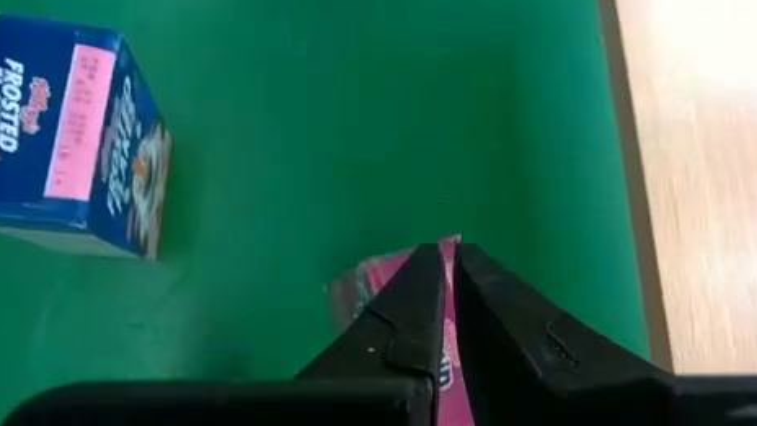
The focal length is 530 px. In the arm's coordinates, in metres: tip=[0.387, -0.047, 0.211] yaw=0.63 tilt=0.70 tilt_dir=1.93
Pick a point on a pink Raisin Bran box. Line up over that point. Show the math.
Pink Raisin Bran box: pixel (363, 283)
Spot straight below the gripper: (345, 322)
Offset right in the image ≈ -0.005 m (measured parallel to the ground, though from here the point appears right of the landing spot)
Offset up in the image ≈ 0.009 m
Image right, in the arm's axes = (cos(yaw), sin(yaw)) = (cos(0.63), sin(0.63)) = (0.808, 0.589)
Image up, in the arm's axes = (-sin(yaw), cos(yaw)) = (-0.589, 0.808)
Move = offset right × image right + offset up × image up = -0.005 × (0.808, 0.589) + 0.009 × (-0.589, 0.808) = (-0.009, 0.004) m
Target = tip + move = (0.387, -0.047) + (-0.009, 0.004) = (0.378, -0.043) m
Distance to move = √((-0.009)² + 0.004²) = 0.010 m
Lined up to begin with (within 0.02 m)? 0.010 < 0.02, so yes
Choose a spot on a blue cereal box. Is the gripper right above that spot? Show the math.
Blue cereal box: pixel (64, 146)
Spot straight below the gripper: (345, 322)
Offset right in the image ≈ -0.109 m
Offset up in the image ≈ 0.047 m
Image right, in the arm's axes = (cos(yaw), sin(yaw)) = (cos(0.63), sin(0.63)) = (0.808, 0.589)
Image up, in the arm's axes = (-sin(yaw), cos(yaw)) = (-0.589, 0.808)
Move = offset right × image right + offset up × image up = -0.109 × (0.808, 0.589) + 0.047 × (-0.589, 0.808) = (-0.116, -0.026) m
Target = tip + move = (0.387, -0.047) + (-0.116, -0.026) = (0.271, -0.073) m
Distance to move = √((-0.116)² + (-0.026)²) = 0.119 m
Lined up (within 0.02 m)? 0.119 ≥ 0.02, so no
